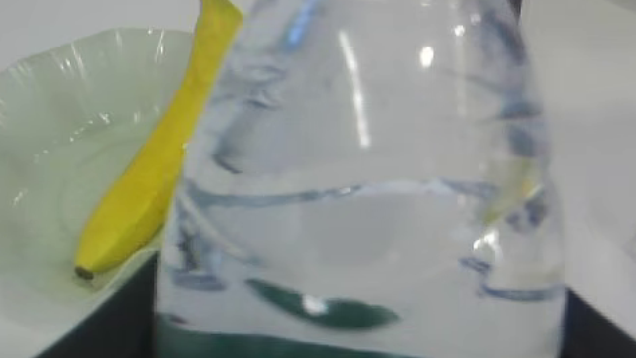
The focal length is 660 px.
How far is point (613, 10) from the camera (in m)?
0.542
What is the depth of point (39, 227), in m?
0.430
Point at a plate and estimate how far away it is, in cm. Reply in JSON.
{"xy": [16, 169], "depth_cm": 45.1}
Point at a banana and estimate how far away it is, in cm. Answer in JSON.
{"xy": [128, 219], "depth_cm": 39.3}
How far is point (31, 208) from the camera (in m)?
0.440
